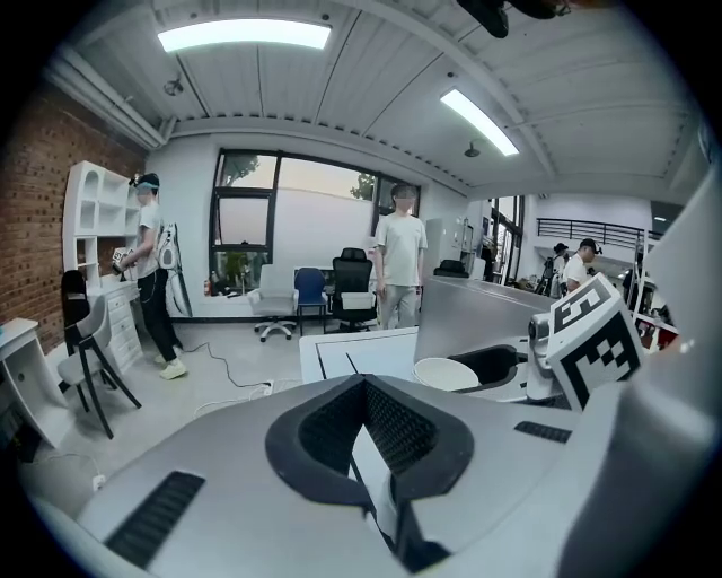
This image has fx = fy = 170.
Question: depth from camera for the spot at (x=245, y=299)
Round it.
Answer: Looks like 211 centimetres.

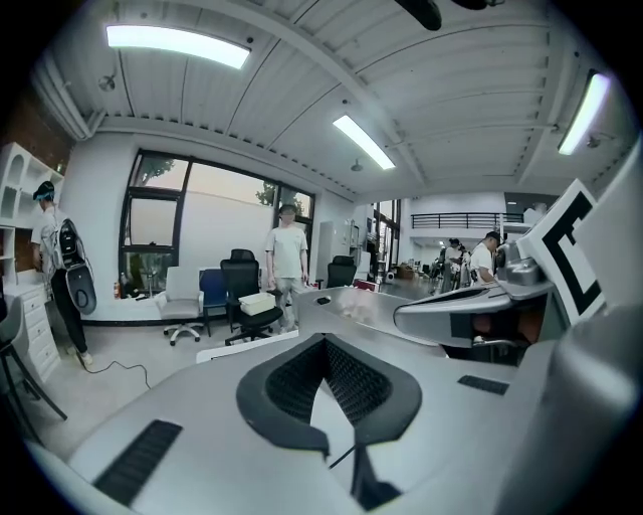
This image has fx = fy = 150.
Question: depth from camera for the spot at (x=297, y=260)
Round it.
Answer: Looks like 194 centimetres.

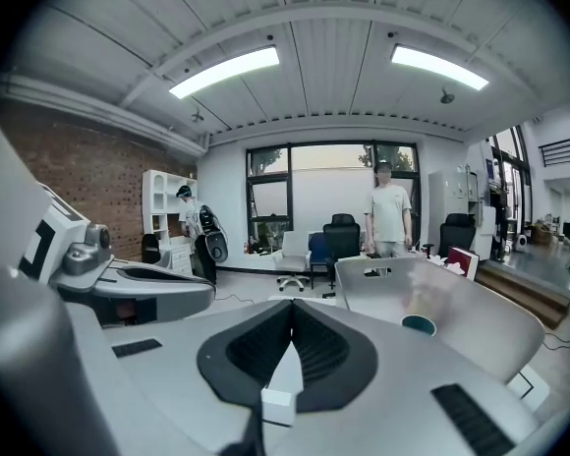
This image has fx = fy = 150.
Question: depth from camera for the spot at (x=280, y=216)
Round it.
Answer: Looks like 294 centimetres.

